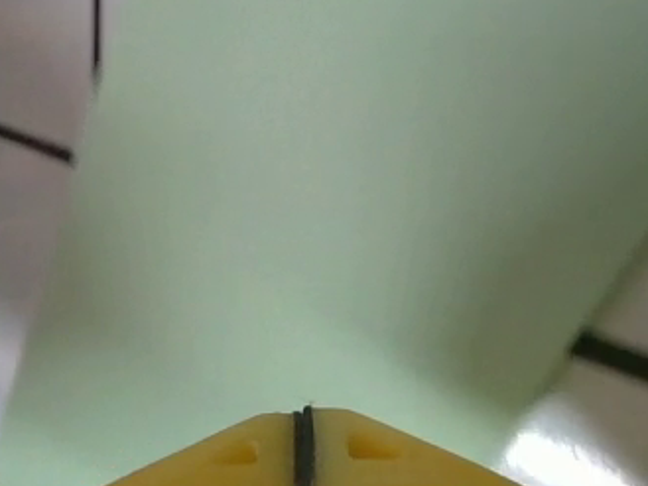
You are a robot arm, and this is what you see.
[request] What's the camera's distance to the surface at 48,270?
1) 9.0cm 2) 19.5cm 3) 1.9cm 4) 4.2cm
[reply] 2) 19.5cm
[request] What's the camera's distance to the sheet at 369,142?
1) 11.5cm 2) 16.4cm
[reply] 1) 11.5cm
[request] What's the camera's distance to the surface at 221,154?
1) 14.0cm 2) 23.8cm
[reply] 1) 14.0cm
